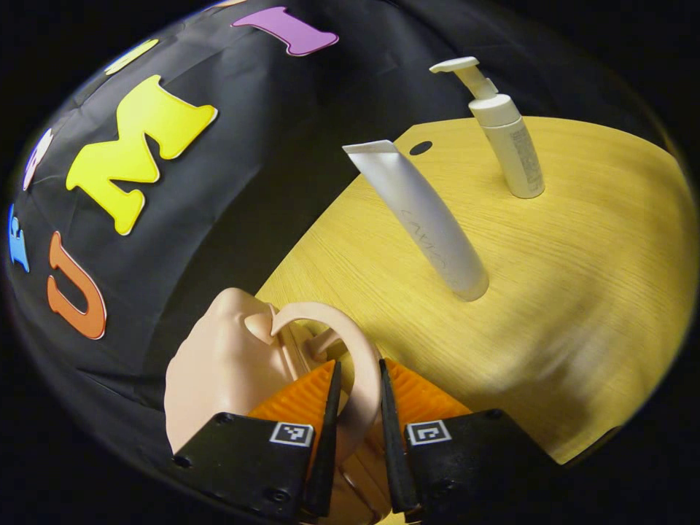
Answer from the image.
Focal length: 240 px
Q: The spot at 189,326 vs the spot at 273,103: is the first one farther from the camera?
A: yes
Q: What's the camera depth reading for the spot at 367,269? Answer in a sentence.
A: The spot at 367,269 sits about 26.6 cm away.
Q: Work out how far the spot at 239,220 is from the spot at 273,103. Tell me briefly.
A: 33.4 cm
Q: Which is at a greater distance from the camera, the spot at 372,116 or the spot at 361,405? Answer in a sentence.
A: The spot at 372,116 is the more distant one.
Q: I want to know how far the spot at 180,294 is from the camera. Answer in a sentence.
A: I'd estimate 48.8 cm.
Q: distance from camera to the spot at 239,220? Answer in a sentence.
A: It's roughly 49.3 cm from the lens.
